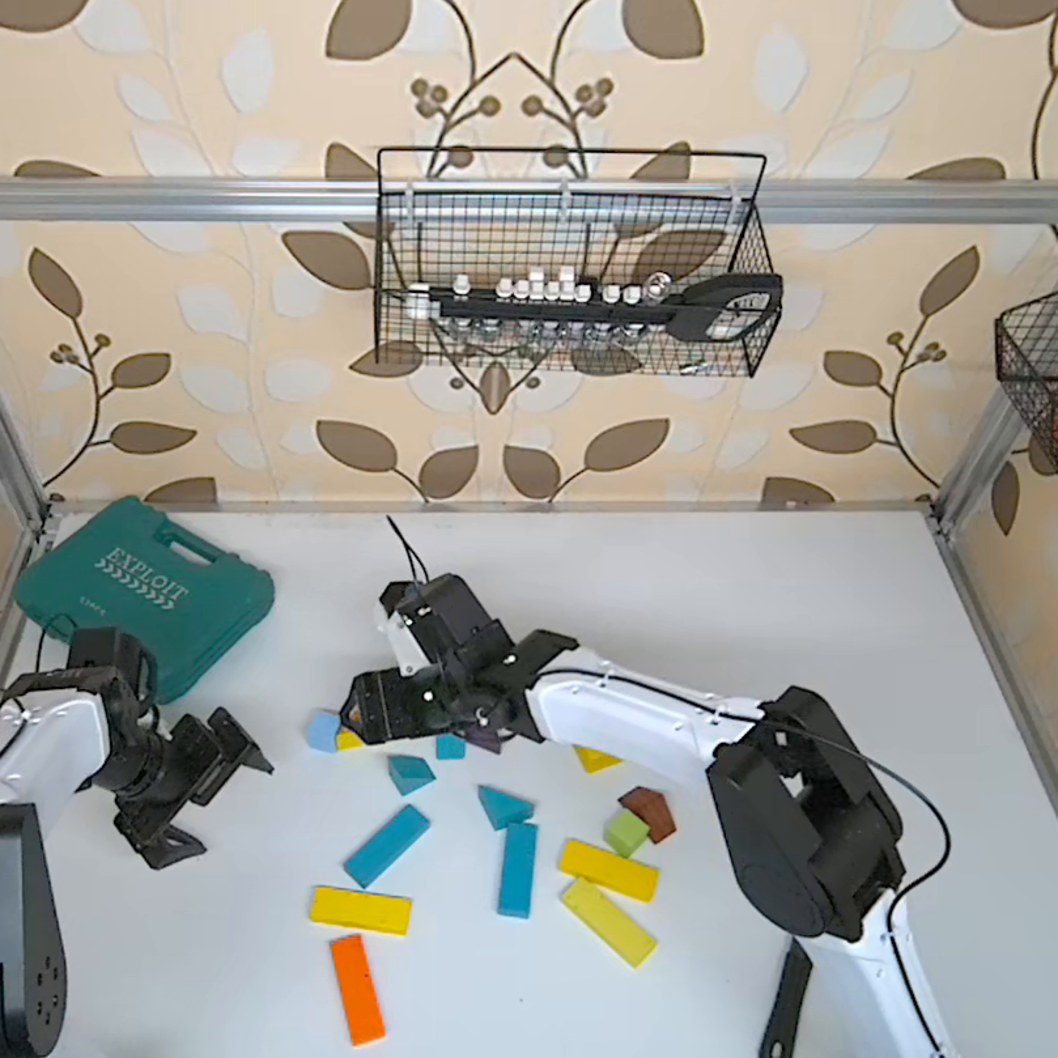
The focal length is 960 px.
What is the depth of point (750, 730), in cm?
59.2
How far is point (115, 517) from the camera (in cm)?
116.8
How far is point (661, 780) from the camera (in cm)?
64.9
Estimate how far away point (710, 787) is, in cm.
57.3
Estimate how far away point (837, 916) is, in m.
0.569
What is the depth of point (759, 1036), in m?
0.827
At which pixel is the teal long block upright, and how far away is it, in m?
(521, 853), 0.933 m
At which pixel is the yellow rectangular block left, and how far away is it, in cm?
(356, 908), 90.3 cm
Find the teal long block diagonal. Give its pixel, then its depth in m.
(395, 833), 0.949 m
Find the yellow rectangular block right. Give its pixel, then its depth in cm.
(576, 858), 93.2 cm
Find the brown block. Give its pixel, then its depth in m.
(649, 806), 0.944 m
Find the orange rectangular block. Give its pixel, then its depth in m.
(357, 985), 0.846 m
